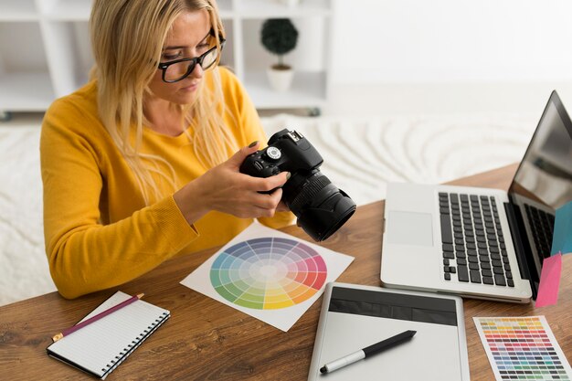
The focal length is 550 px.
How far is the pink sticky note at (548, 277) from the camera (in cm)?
87.4
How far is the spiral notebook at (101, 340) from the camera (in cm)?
86.6
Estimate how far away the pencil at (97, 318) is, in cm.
90.4
